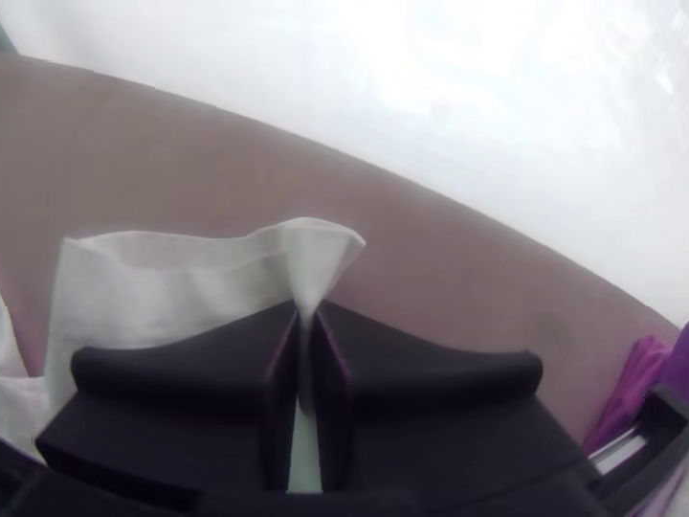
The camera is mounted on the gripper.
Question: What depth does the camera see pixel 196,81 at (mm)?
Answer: 157mm

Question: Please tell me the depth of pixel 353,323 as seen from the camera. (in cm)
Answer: 8cm

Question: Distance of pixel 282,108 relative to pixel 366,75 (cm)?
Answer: 5cm

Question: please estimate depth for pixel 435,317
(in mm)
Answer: 131mm

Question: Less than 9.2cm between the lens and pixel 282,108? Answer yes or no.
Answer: no

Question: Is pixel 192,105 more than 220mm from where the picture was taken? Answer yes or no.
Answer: no

